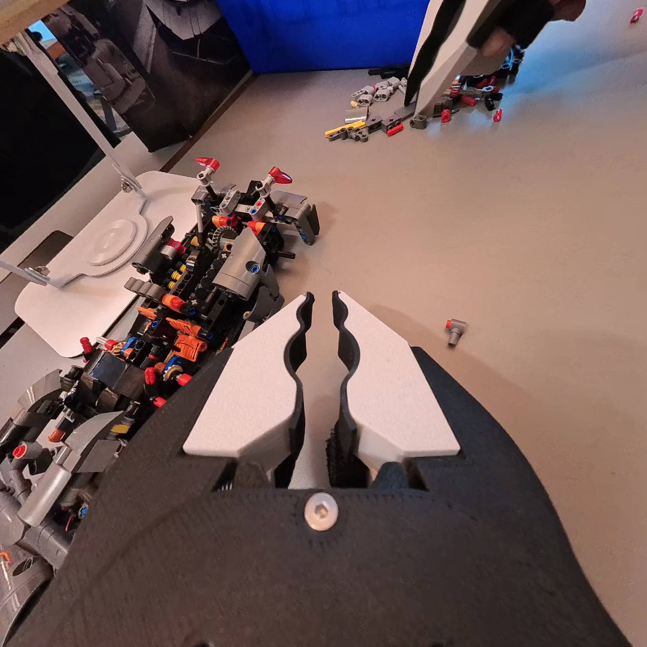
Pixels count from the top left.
- please estimate depth for the spot at 190,135
1. 9.6 cm
2. 19.0 cm
3. 37.6 cm
- 3
- Along the viewing direction, how far away is the spot at 552,340?
1. 8.6 cm
2. 14.8 cm
- 2
- What's the distance to the spot at 390,302 from the camera position?
1. 10.4 cm
2. 18.4 cm
- 2
- What's the distance from my viewpoint to the spot at 136,550?
1. 1.5 cm
2. 3.1 cm
3. 2.2 cm
4. 4.5 cm
- 4
- Is the distance from the camera to the spot at 402,301 greater than the distance to the spot at 315,89?
1. No
2. Yes
- 1
